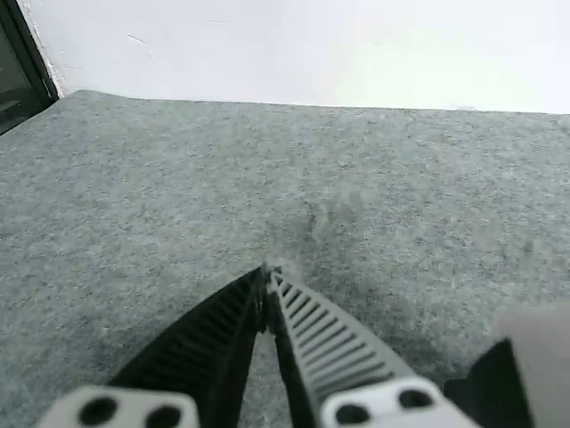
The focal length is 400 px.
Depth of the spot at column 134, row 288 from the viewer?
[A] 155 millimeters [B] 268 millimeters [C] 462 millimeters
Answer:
B
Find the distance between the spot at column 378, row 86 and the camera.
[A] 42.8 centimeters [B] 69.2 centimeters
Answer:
A
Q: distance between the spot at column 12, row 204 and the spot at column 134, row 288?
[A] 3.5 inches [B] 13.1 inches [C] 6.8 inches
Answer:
C
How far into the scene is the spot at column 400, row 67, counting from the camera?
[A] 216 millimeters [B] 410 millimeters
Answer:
B
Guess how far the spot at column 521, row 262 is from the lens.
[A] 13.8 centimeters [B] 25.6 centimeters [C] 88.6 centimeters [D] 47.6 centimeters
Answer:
B
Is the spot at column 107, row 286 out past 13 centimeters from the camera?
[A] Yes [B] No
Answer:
A
